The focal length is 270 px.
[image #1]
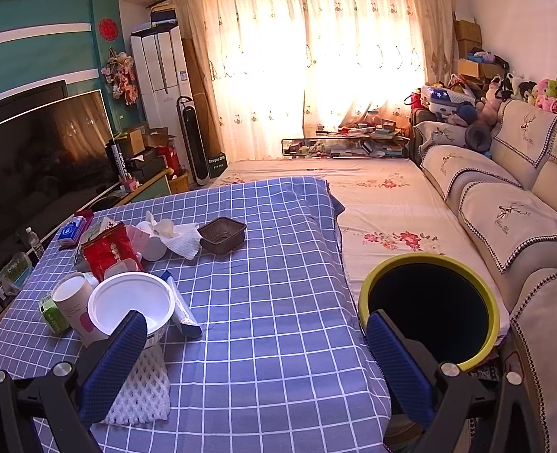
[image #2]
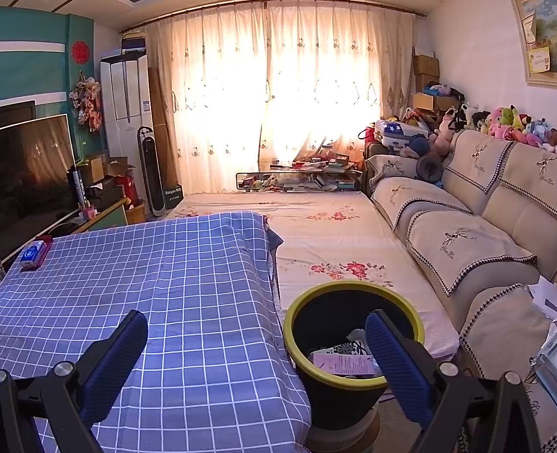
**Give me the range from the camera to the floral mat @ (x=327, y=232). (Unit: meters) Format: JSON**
{"value_m": 1.8}

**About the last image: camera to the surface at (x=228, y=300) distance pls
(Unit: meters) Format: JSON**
{"value_m": 0.4}

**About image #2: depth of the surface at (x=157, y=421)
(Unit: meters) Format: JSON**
{"value_m": 0.2}

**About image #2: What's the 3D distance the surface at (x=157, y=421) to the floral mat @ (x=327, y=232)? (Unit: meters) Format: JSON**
{"value_m": 1.7}

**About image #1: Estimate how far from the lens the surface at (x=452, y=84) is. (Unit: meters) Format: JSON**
{"value_m": 2.0}

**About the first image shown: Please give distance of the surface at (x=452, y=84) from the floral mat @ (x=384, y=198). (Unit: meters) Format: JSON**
{"value_m": 1.7}

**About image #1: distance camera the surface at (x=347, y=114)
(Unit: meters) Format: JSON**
{"value_m": 2.6}

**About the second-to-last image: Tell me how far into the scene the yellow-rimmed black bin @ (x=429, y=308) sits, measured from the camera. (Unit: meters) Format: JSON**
{"value_m": 0.4}

